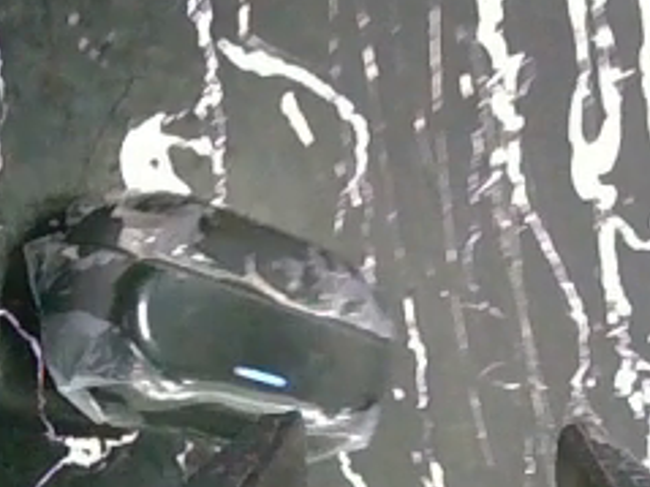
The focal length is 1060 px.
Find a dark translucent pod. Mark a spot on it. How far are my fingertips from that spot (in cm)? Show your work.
Where the fingertips would meet: pixel (428, 441), depth: about 14.9 cm
Dark translucent pod: pixel (205, 336), depth: about 16.9 cm
Forward = object depth - fingertip depth = 16.9 - 14.9 = 2.0 cm
Right of the fingertips: about -3.6 cm
Down from the fingertips: about -1.4 cm
Total distance = sqrt(forward^2 + right^2 + down^2) = sqrt(2.0^2 + (-3.6)^2 + (-1.4)^2) = 4.3 cm
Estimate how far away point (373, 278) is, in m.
0.228
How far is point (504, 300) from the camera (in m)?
0.257
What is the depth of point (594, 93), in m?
0.285
